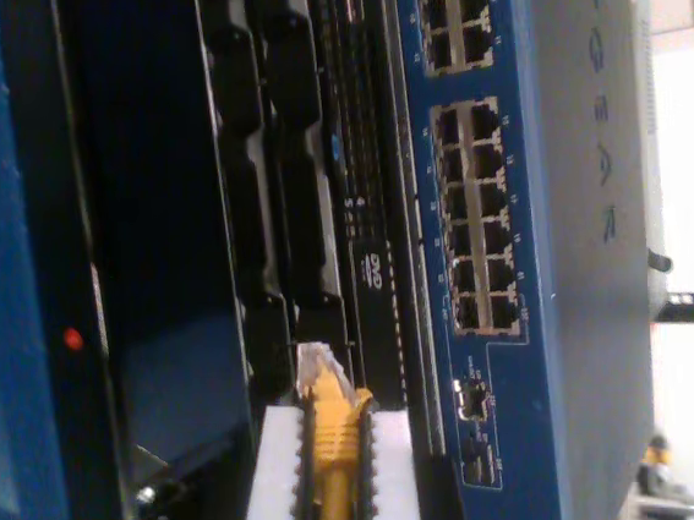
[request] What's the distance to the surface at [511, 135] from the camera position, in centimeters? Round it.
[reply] Looks like 27 centimeters.
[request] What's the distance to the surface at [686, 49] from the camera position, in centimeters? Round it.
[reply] Looks like 217 centimeters.
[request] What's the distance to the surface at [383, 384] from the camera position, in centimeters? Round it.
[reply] Looks like 29 centimeters.
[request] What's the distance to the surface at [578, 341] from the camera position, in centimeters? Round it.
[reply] Looks like 31 centimeters.
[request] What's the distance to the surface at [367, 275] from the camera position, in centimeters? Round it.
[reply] Looks like 29 centimeters.
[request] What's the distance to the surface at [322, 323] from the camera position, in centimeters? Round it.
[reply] Looks like 30 centimeters.
